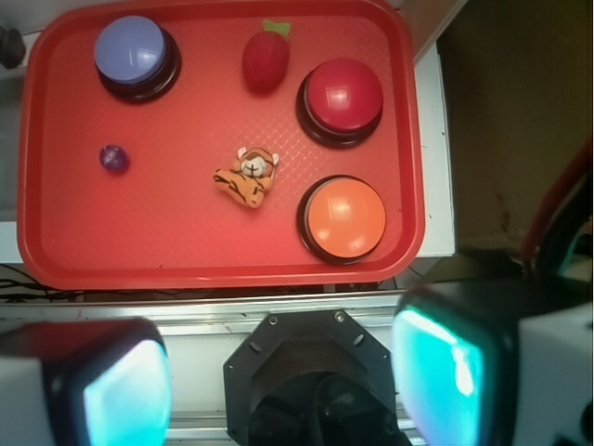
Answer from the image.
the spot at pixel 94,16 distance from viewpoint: 30.1 centimeters
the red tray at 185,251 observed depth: 29.9 centimeters
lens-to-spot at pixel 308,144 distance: 30.9 centimeters
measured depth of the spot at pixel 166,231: 30.0 centimeters
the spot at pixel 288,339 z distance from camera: 26.7 centimeters
